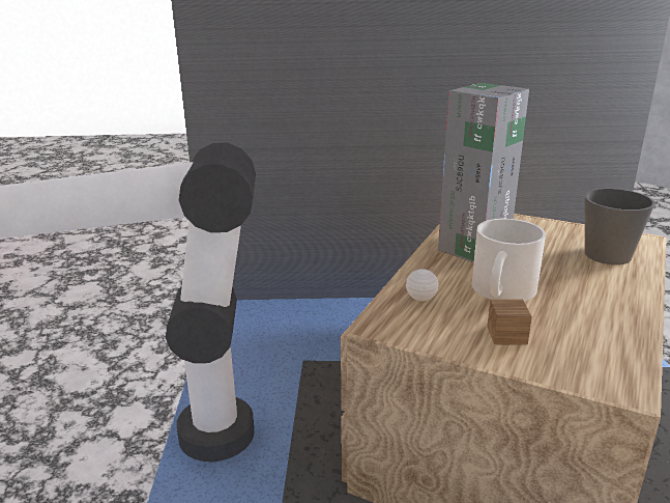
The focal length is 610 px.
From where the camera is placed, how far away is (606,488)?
23.72 inches

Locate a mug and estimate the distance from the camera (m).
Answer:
(507, 259), 0.714 m

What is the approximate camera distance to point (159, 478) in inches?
31.42

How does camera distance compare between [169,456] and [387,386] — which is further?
[169,456]

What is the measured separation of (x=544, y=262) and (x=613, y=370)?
241mm

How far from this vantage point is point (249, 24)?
1.002 m

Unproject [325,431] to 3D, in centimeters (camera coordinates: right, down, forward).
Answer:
(-1.4, 25.8, 87.4)

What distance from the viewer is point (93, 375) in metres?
2.069

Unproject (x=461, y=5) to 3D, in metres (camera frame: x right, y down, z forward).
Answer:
(0.205, -0.399, 1.000)

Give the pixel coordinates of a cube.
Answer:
[508, 322]

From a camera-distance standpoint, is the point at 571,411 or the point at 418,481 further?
the point at 418,481

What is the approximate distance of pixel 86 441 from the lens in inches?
70.22

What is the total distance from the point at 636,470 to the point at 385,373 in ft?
0.836

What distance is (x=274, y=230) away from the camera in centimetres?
116.1

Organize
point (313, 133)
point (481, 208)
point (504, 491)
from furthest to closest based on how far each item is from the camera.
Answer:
point (313, 133)
point (481, 208)
point (504, 491)

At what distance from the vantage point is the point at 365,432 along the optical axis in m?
0.720

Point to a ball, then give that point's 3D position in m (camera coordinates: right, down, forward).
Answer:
(421, 284), at (0.102, 0.039, 0.719)

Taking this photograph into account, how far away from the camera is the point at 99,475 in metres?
1.663

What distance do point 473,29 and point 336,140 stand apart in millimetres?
293

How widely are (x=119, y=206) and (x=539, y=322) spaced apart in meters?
0.493
